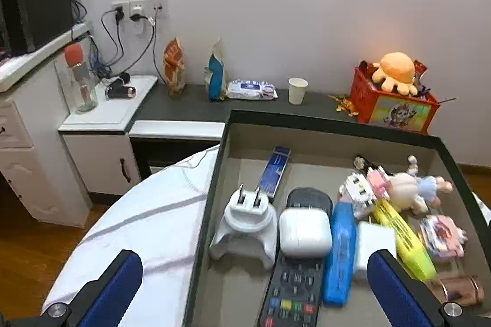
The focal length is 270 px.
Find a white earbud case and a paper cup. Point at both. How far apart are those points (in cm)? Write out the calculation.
White earbud case: pixel (305, 233), depth ≈ 20.9 cm
Paper cup: pixel (298, 89), depth ≈ 98.0 cm
Difference across the image ≈ 38.6 cm
Depth difference = 98.0 - 20.9 = 77.1 cm
Distance = √(difference across the image² + depth difference²) = √(38.6² + 77.1²) = 86.2 cm
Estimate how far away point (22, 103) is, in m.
0.594
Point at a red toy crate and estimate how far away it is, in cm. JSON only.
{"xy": [393, 106], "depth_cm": 88.7}
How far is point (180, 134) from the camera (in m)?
0.853
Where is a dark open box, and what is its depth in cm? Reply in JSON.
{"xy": [210, 201], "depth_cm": 21.6}
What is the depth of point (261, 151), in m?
0.321
